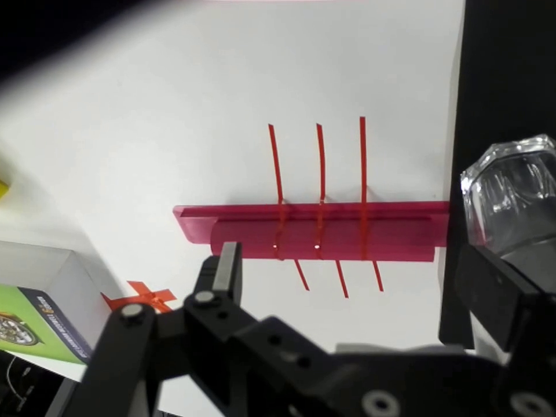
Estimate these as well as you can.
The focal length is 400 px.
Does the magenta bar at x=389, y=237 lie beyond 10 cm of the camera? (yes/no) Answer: Yes.
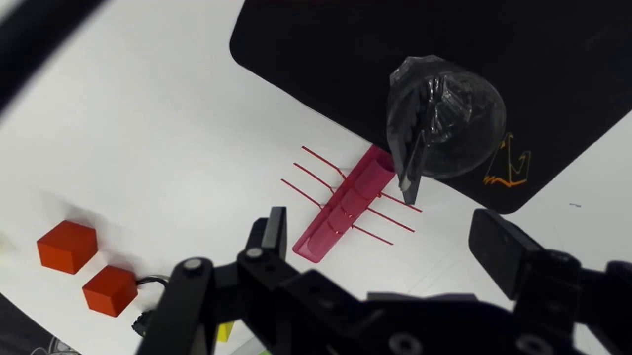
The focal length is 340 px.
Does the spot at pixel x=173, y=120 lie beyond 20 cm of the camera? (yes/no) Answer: Yes.
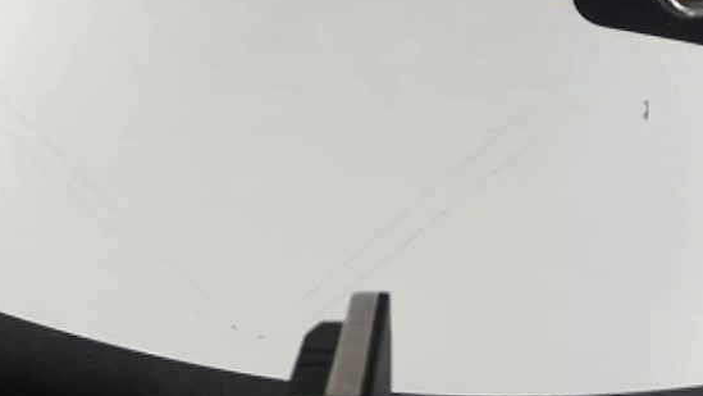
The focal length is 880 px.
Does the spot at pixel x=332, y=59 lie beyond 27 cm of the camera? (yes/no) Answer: Yes.
